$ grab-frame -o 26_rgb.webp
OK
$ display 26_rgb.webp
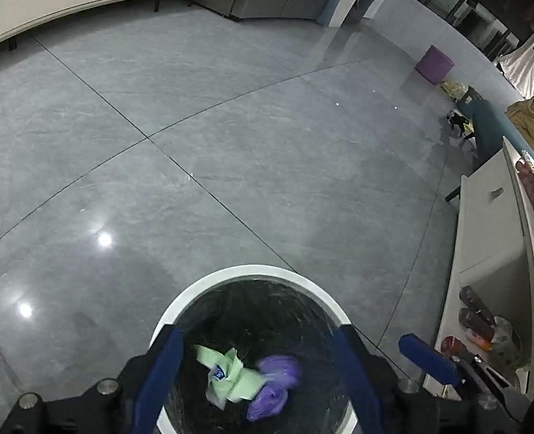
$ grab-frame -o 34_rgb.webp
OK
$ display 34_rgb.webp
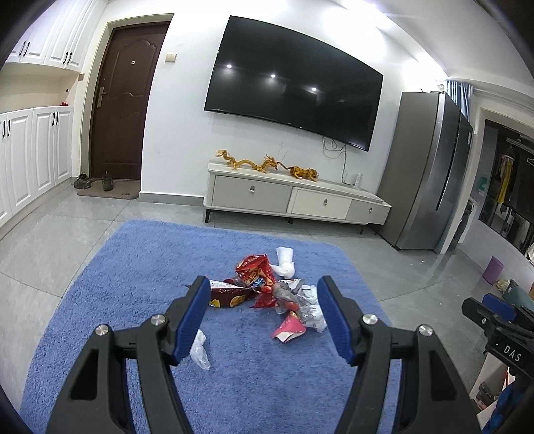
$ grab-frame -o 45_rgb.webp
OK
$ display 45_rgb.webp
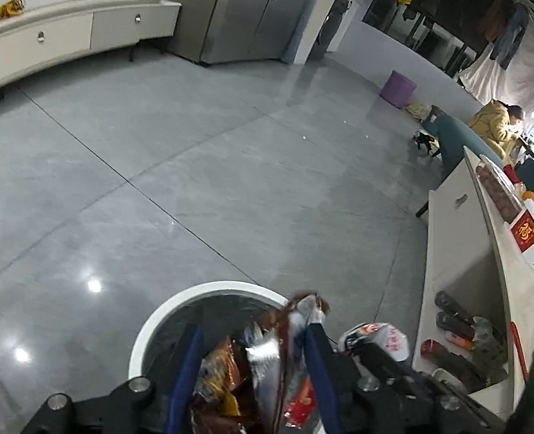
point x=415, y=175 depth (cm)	157.6
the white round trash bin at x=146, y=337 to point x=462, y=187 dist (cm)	104.9
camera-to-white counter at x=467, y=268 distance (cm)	59.6
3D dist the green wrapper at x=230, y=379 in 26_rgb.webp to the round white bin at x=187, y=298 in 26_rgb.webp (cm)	18.3
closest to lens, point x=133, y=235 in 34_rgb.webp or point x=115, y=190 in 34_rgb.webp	point x=133, y=235 in 34_rgb.webp
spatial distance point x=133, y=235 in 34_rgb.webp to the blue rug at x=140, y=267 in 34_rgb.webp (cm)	11.7
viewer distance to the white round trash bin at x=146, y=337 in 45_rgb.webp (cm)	26.6
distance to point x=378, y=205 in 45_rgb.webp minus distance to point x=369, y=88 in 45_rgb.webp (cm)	-170.0
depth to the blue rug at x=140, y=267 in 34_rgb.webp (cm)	32.3
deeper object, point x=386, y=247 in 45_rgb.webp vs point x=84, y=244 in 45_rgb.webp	point x=386, y=247 in 45_rgb.webp
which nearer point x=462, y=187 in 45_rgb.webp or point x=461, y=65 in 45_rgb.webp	point x=462, y=187 in 45_rgb.webp
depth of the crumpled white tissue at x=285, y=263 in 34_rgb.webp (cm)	39.0
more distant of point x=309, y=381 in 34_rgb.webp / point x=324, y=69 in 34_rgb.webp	point x=324, y=69 in 34_rgb.webp
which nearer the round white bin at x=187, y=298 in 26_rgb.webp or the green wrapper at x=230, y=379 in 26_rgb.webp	round white bin
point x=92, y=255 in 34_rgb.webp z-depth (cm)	86.8
